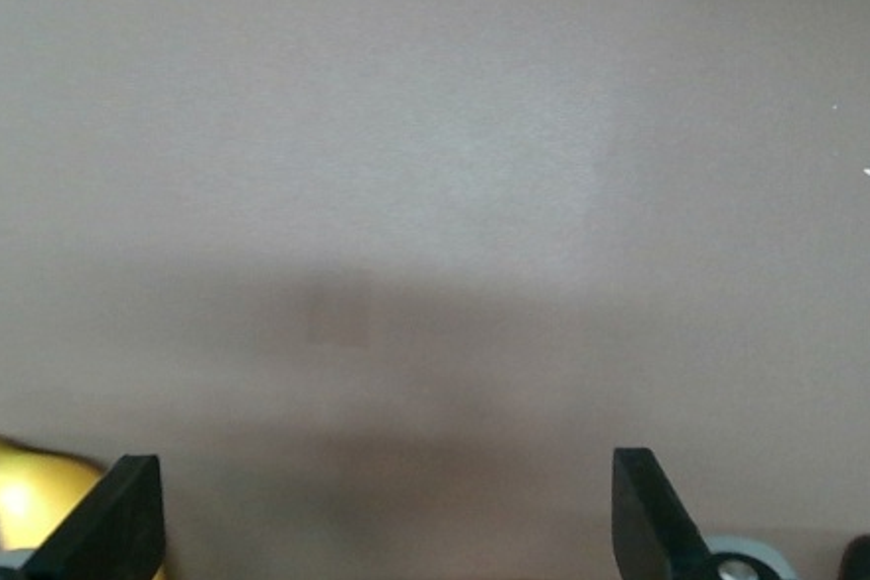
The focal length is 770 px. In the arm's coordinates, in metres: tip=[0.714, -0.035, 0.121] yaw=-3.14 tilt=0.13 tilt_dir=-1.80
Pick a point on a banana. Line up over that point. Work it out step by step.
Banana: at (28, 488)
Going straight down, the gripper lands at: (404, 354)
Error right in the picture ≈ -0.133 m
Error up in the picture ≈ -0.041 m
Picture right, in the arm's axes = (cos(yaw), sin(yaw)) = (cos(-3.14), sin(-3.14)) = (-1.000, -0.002)
Picture up, in the arm's axes = (-sin(yaw), cos(yaw)) = (0.002, -1.000)
Move = error right · picture right + error up · picture up = -0.133 · (-1.000, -0.002) + (-0.041) · (0.002, -1.000) = (0.133, 0.041) m
New position = tip + move = (0.714, -0.035) + (0.133, 0.041) = (0.847, 0.006) m
Distance to move = √(0.133² + 0.041²) = 0.139 m
Lined up already (within 0.02 m)? 0.139 ≥ 0.02, so no
